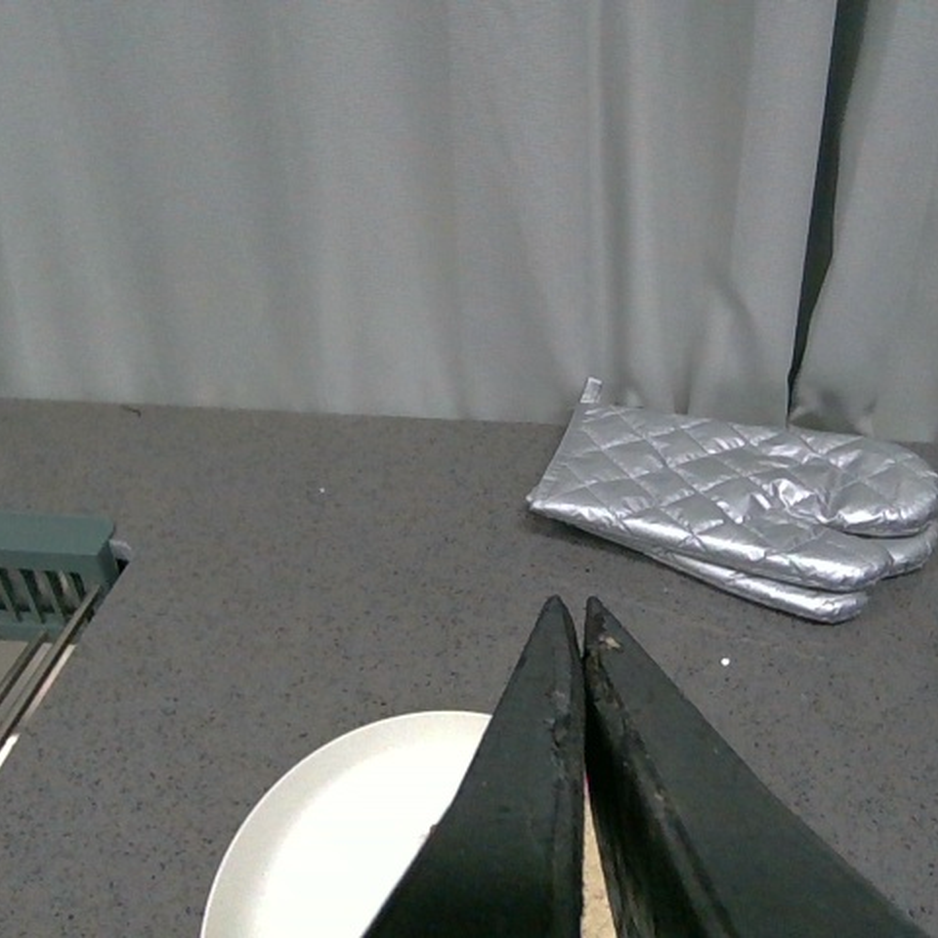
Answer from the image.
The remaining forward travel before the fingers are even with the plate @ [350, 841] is 0.14 meters.
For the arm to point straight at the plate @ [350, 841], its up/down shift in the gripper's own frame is 0.25 meters down.
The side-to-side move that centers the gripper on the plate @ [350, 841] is 0.07 meters to the left.
